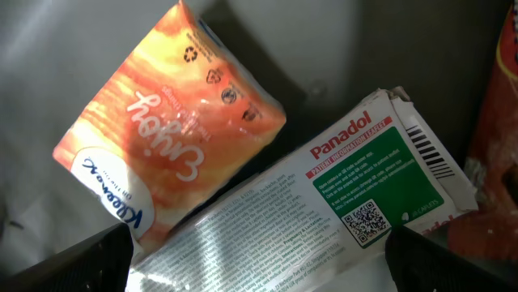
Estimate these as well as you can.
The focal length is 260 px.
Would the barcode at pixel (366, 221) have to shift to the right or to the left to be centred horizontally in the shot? left
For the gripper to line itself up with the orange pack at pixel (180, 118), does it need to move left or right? left
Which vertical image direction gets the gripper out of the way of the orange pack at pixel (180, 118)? down
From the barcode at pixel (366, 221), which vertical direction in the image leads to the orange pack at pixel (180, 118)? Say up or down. up
